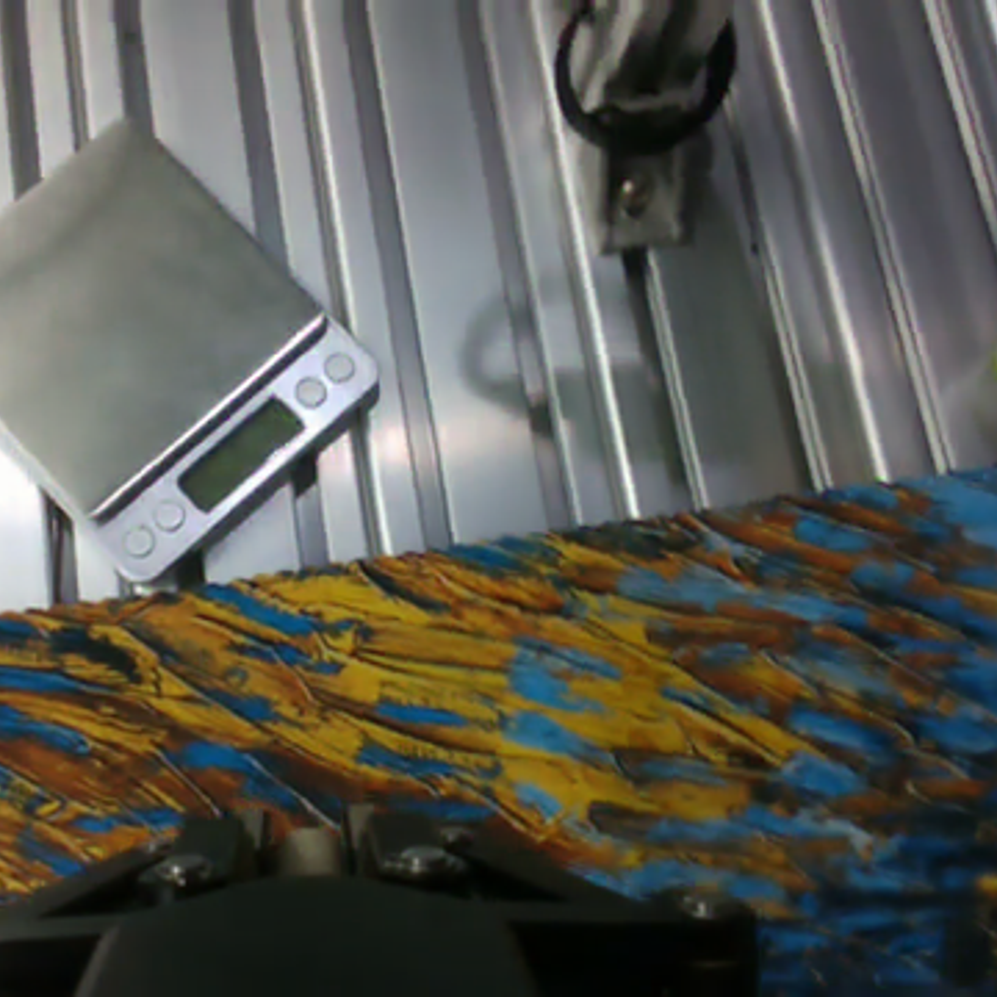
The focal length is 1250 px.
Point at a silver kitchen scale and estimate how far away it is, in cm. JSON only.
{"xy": [156, 369], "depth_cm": 39.1}
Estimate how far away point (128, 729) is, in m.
0.38
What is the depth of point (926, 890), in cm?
36.4
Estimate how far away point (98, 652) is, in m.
0.38
